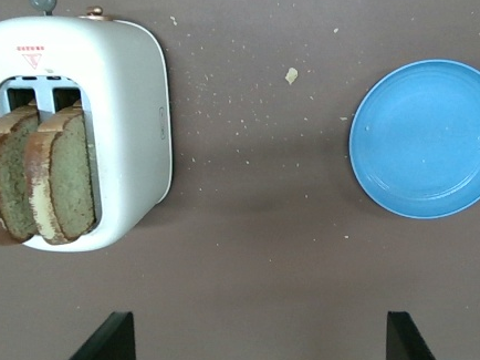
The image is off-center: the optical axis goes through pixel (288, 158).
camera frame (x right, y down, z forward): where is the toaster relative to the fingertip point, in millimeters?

(-160, -148, 209)

